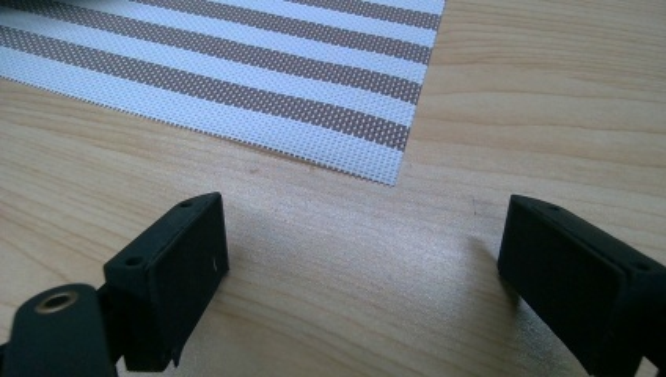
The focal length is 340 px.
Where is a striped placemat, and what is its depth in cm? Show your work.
Pixel: (288, 76)
Edge pixels: (55, 91), (418, 91)
Span in pixels = 418 - 55 = 363 px
Real span ≈ 14.3 cm
Distance from the camera = focal length × real span / span in pixels = 340 × 14.3 / 363 = 13.4 cm
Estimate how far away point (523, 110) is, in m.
0.130
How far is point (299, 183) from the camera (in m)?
0.114
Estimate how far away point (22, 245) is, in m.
0.103
